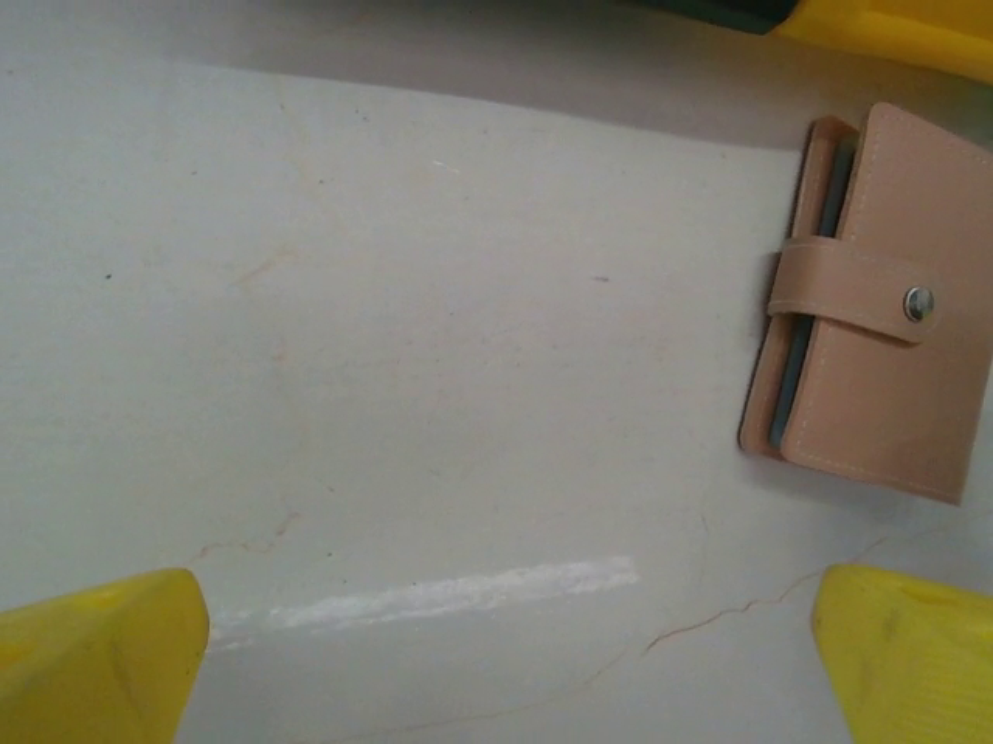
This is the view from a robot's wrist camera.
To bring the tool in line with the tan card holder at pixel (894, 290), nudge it right.
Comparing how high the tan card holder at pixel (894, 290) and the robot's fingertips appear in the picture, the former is higher.
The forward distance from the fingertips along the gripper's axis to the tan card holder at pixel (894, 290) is 0.093 m.
